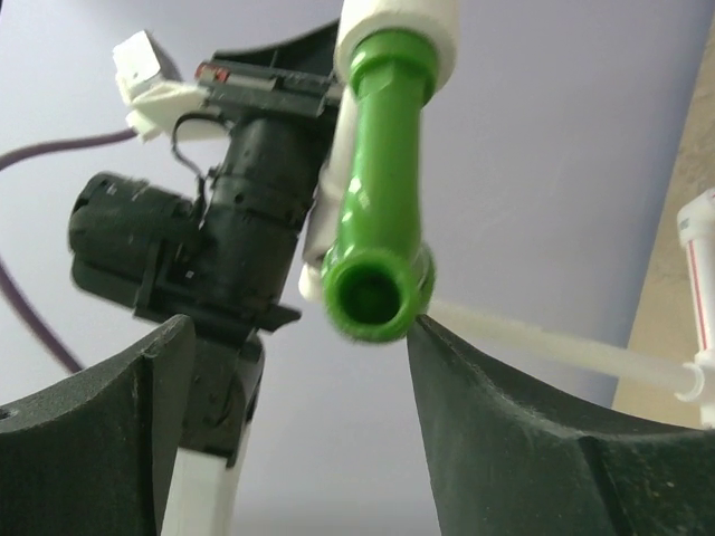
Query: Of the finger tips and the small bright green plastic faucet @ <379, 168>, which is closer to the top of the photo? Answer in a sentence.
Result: The small bright green plastic faucet @ <379, 168> is closer to the top edge than the finger tips.
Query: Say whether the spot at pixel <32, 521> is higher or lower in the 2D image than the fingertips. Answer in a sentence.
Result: The spot at pixel <32, 521> is lower in the 2D image.
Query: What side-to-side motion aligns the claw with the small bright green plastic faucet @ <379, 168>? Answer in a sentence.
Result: Relative to the jaws, the side-to-side position of the small bright green plastic faucet @ <379, 168> is 0.8 inches right.
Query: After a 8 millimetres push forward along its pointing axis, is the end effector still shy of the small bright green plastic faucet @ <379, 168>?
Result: yes
